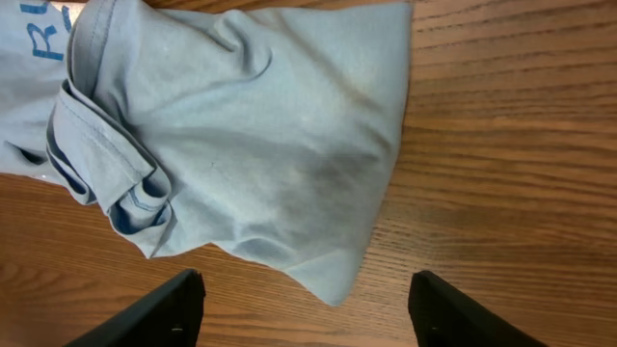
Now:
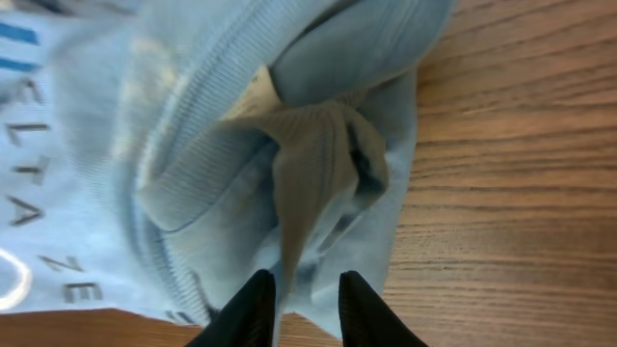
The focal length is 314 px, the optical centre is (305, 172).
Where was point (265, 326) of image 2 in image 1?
on the gripper
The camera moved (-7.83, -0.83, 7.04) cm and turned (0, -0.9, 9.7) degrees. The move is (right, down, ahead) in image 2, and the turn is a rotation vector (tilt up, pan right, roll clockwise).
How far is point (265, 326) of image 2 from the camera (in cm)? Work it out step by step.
Match in image 1: it moves with the camera, so can't triangulate
Estimated depth ≈ 8.3 cm
